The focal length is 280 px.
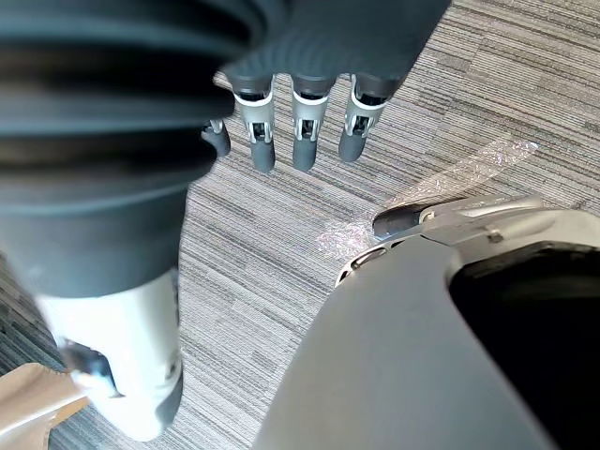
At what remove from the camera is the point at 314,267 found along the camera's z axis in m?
0.681

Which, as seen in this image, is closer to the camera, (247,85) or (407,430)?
(407,430)

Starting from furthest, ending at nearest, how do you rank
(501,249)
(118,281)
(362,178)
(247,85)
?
(362,178) > (501,249) > (247,85) > (118,281)

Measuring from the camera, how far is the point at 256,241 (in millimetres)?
724

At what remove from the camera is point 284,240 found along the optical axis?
2.306 feet

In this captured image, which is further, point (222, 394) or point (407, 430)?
point (222, 394)

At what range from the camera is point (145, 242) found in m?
0.063

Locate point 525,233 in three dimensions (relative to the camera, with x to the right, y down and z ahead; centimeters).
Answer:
(15.6, -0.2, 18.9)

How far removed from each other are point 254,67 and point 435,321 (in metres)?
0.101

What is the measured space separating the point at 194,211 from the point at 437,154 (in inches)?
24.45

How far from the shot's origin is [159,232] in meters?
0.065

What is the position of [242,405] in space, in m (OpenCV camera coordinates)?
(-0.128, 0.433, 0.726)

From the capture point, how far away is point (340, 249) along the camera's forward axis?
2.181 ft

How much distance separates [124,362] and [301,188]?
2.121ft

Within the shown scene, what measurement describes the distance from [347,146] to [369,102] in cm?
3.6

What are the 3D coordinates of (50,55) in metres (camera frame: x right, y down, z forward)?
(-0.035, -0.026, 0.040)

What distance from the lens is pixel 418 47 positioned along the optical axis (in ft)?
0.257

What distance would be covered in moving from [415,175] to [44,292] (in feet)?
2.233

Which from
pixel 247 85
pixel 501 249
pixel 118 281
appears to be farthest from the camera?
pixel 501 249

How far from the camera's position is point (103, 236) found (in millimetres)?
57

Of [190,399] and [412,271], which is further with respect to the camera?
[190,399]

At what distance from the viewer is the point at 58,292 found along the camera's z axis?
0.202ft

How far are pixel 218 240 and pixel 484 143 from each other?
662 millimetres
